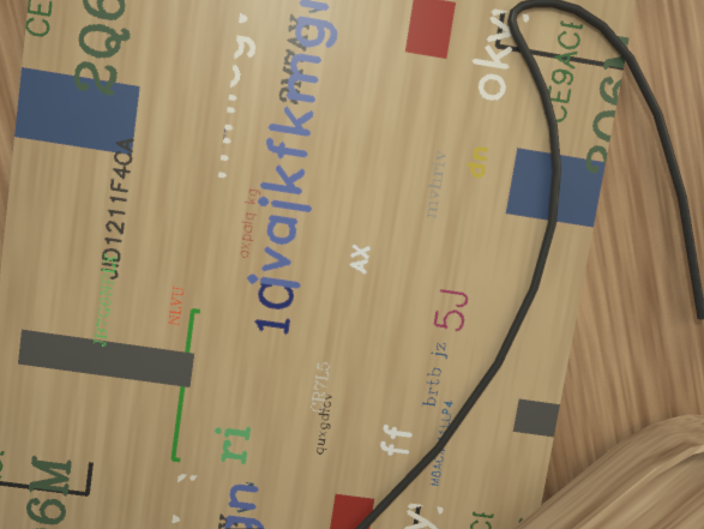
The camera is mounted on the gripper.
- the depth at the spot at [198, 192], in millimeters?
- 202mm
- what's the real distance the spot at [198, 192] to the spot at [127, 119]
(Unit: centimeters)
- 3.5cm
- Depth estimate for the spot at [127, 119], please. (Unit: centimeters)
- 19.8cm
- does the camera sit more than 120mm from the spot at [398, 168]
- Yes
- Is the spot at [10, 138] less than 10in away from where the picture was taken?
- Yes
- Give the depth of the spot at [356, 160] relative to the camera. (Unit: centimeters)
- 20.3cm
